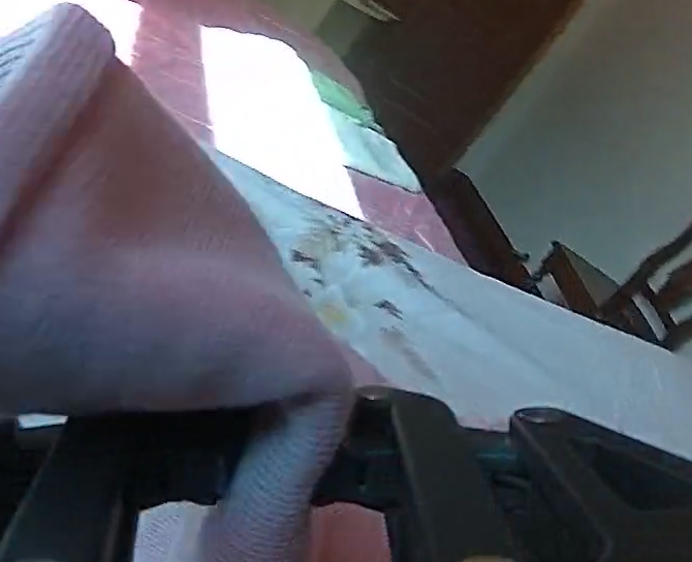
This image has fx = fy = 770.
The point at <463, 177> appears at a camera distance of 388.2 cm.
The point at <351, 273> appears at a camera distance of 54.4 cm.
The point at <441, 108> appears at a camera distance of 361.4 cm.
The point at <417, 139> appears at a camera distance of 368.3 cm.
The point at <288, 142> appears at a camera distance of 134.6 cm.
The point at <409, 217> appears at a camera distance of 144.6 cm.
